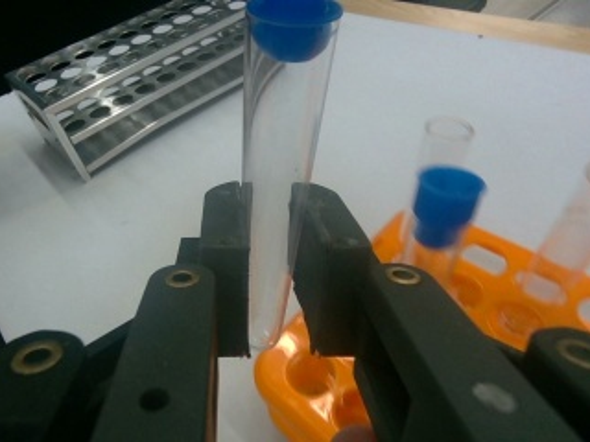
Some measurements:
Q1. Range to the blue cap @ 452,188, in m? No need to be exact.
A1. 0.10

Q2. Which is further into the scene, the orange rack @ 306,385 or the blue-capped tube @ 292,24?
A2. orange rack

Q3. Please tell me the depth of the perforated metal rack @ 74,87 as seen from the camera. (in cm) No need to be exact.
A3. 31

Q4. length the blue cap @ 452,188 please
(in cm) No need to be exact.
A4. 2

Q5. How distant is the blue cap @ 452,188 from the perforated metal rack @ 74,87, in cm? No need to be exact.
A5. 29

